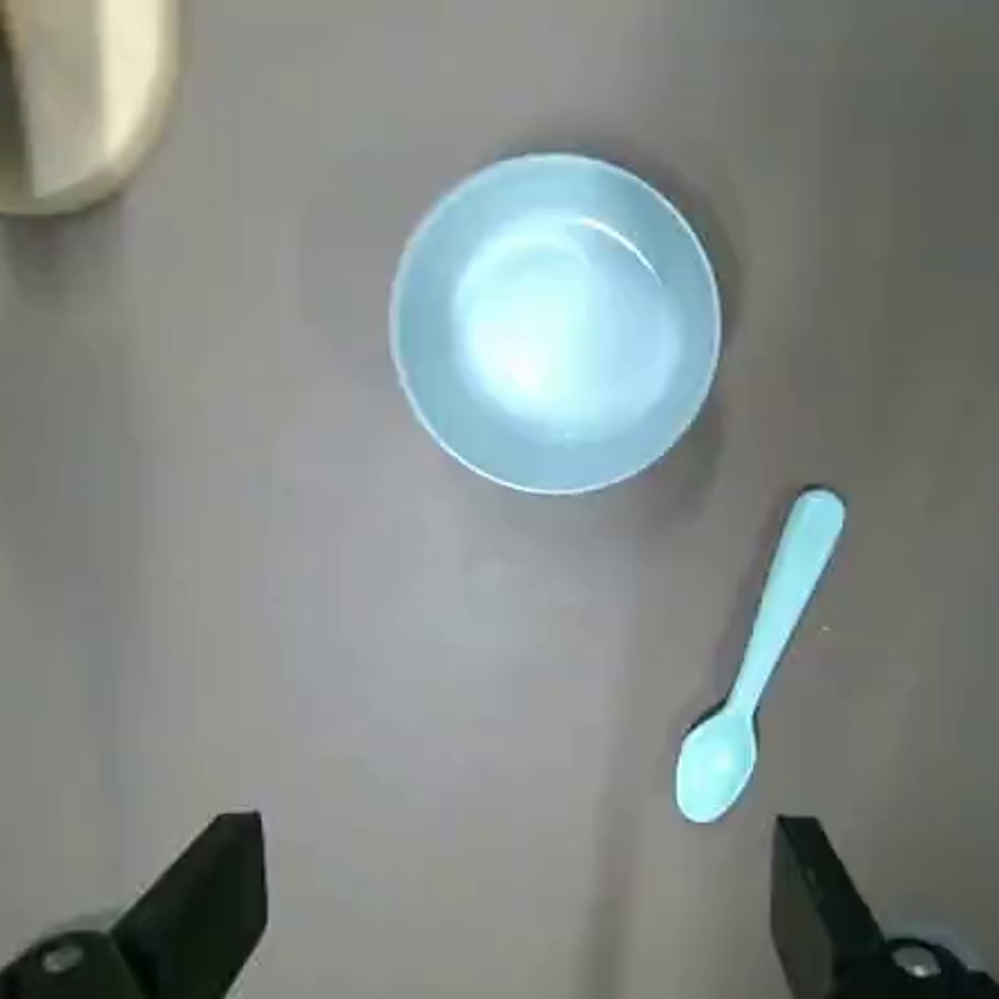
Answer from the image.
<question>lateral offset of the pale green spoon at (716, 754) from the end effector's fingertips. (Unit: m) Use signs: + is left.</question>
<answer>-0.071</answer>
<question>Quick sanity check: is the bowl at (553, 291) closer than 0.61 metres to the end effector tips? (Y/N)</question>
<answer>Y</answer>
<question>Tell me the distance from the viewpoint to the pale green spoon. (Unit: m)</question>
<answer>0.394</answer>
